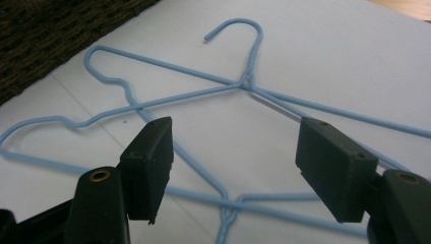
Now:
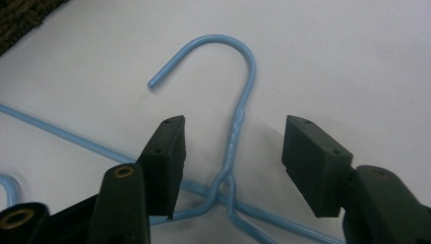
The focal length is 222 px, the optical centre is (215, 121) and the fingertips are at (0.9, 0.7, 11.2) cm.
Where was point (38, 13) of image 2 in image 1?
[139, 8]
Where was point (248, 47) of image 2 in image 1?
[258, 24]
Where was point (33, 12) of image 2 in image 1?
[138, 6]
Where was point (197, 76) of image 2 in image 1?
[231, 37]
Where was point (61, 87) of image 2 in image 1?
[151, 42]
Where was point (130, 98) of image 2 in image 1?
[192, 46]
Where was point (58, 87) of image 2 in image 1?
[149, 42]
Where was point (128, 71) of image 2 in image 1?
[191, 34]
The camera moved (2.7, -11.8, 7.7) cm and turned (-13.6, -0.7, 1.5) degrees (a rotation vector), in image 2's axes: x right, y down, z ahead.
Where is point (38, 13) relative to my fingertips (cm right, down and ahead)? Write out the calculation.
Same point in image 1: (139, 8)
Lens distortion: small
Corrected for the turn = (139, 8) rotated by (13.6, 0.7, -1.5) degrees = (125, -66)
Shift in x = 125 - 38 = 87 px
Pixels from centre = 125 - 215 = -90 px
Depth = (focal length * move right - pixels from centre * move ahead) / shift = (222 * 2.7 - (-90) * 7.7) / 87 = (599.4 - (-693)) / 87 = 1292.4 / 87 = 14.9 cm
Right of the camera = (x - centre x) * depth / focal length = (38 - 215) * 14.9 / 222 = -11.9 cm
Down from the camera = (y - centre y) * depth / focal length = (13 - 121) * 14.9 / 222 = -7.2 cm
Offset = (right, down, depth) - fingertips = (-11.9, -7.2, 14.9) - (0.9, 0.7, 11.2) = (-12.8, -7.9, 3.7) cm
Between the fingers? no
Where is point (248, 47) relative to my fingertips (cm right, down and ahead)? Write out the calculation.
Same point in image 1: (258, 24)
Lens distortion: small
Corrected for the turn = (258, 24) rotated by (13.6, 0.7, -1.5) degrees = (264, -49)
Shift in y = -49 - 47 = -96 px
Pixels from centre = -49 - 121 = -170 px
Depth = (focal length * move down - pixels from centre * move ahead) / shift = (222 * (-11.8) - (-170) * 7.7) / (-96) = (-2619.6 - (-1309)) / (-96) = -1310.6 / (-96) = 13.7 cm
Right of the camera = (x - centre x) * depth / focal length = (248 - 215) * 13.7 / 222 = 2.0 cm
Down from the camera = (y - centre y) * depth / focal length = (47 - 121) * 13.7 / 222 = -4.6 cm
Offset = (right, down, depth) - fingertips = (2.0, -4.6, 13.7) - (0.9, 0.7, 11.2) = (1.1, -5.3, 2.5) cm
Between the fingers? no
